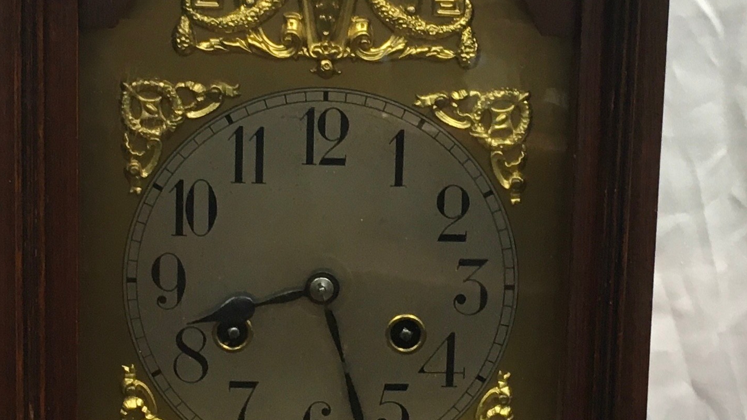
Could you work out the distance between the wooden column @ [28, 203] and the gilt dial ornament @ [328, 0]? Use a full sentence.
The direct distance between the wooden column @ [28, 203] and the gilt dial ornament @ [328, 0] works out to 12.3 cm.
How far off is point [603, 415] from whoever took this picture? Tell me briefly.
Measured from the camera, point [603, 415] is 74.9 cm away.
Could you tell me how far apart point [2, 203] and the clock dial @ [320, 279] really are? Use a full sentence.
The segment joining point [2, 203] and the clock dial @ [320, 279] has a length of 11.2 cm.
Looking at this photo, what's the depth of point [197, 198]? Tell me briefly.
The camera is separated from point [197, 198] by 74.9 cm.
